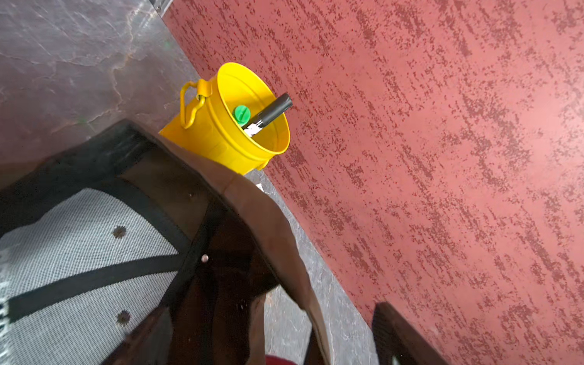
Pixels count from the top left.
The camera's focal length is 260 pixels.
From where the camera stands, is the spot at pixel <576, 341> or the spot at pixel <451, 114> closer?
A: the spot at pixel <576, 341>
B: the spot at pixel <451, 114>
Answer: B
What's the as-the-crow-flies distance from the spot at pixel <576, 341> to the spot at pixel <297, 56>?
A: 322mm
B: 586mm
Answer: B
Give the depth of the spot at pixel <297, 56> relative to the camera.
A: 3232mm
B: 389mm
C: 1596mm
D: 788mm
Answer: B
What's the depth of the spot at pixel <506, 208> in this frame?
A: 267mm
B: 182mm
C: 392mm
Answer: C
